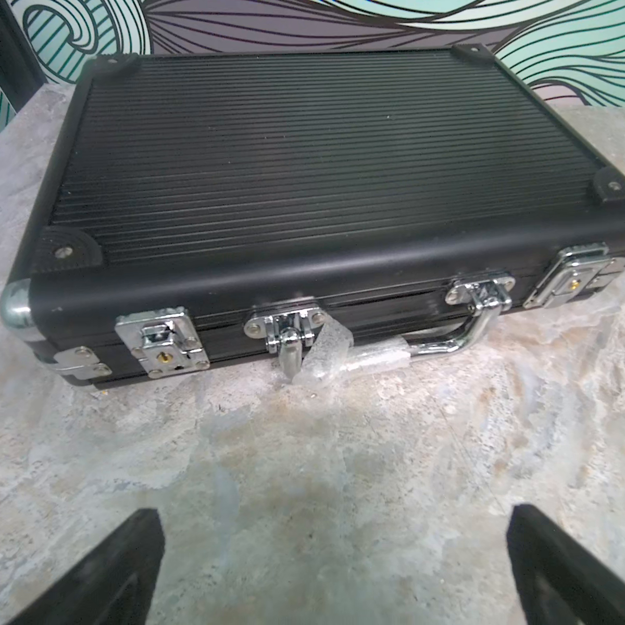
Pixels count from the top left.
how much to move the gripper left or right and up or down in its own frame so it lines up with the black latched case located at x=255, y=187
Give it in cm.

3.8cm to the left and 6.5cm up

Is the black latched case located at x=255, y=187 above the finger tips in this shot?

yes

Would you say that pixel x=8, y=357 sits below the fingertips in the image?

no

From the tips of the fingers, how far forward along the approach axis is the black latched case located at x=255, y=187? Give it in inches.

4.5in

